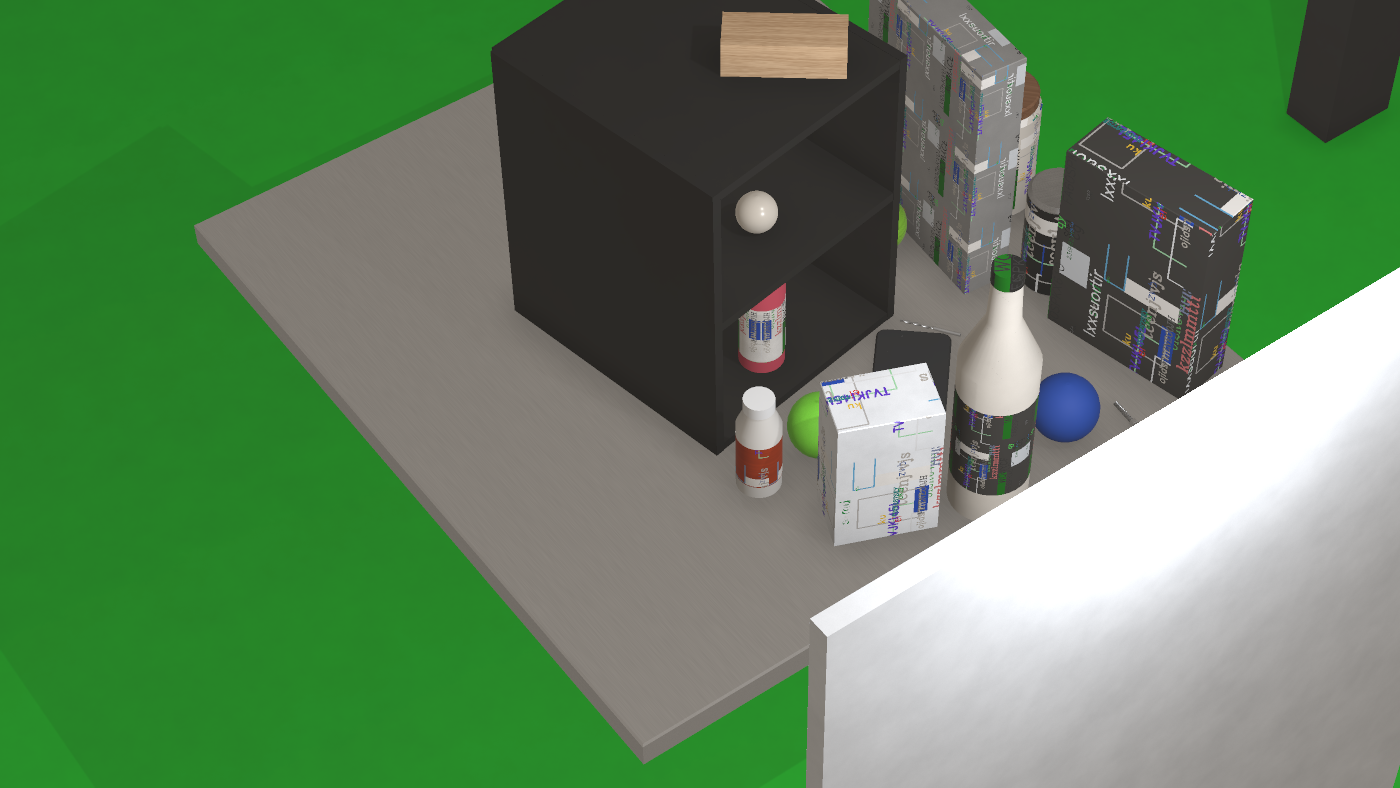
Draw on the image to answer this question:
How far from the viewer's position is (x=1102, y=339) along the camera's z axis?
8.791 ft

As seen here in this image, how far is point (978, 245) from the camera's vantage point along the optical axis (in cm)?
270.4

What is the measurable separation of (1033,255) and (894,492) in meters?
0.349

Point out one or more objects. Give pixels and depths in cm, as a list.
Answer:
- box (956, 131): 262.1 cm

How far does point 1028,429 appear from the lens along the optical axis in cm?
247.0

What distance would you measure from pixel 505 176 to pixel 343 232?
289 millimetres

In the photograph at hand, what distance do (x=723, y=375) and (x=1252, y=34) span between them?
1.689 metres

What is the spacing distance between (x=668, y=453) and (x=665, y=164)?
34.2cm

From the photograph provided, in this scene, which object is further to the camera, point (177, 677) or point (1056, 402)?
point (177, 677)

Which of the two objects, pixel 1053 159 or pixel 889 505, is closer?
pixel 889 505

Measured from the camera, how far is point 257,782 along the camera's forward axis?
3.197m

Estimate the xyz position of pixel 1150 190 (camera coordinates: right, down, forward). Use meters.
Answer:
(0.414, -0.187, 2.517)

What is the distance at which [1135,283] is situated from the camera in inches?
102.13

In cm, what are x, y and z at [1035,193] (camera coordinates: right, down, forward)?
(32.7, -19.6, 266.8)

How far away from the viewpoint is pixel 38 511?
3.479 metres

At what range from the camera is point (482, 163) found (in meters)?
2.888

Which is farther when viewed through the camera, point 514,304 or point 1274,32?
point 1274,32

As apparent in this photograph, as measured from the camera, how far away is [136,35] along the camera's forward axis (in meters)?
4.099
